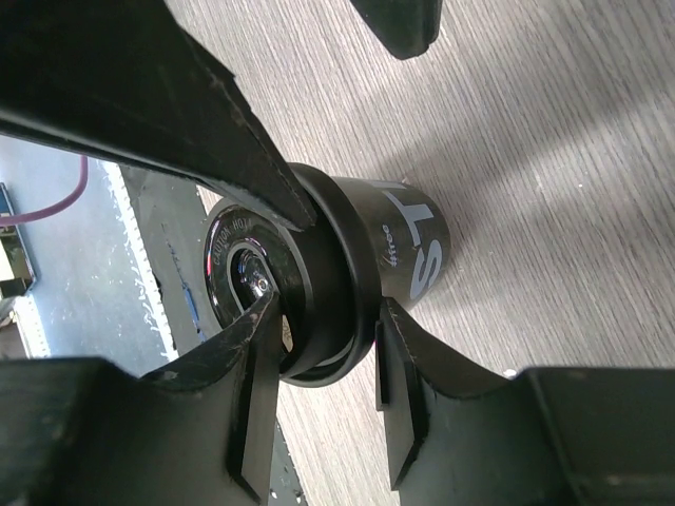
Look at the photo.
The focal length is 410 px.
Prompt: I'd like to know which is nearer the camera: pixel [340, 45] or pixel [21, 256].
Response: pixel [340, 45]

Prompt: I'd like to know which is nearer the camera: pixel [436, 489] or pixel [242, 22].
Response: pixel [436, 489]

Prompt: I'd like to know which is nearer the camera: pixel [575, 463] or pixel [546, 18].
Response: pixel [575, 463]

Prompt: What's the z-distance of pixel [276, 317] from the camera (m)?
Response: 0.123

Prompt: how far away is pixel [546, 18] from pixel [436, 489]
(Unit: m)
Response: 0.191

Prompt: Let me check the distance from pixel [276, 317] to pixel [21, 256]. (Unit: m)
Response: 0.662

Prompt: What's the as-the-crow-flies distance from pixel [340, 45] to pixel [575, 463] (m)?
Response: 0.249

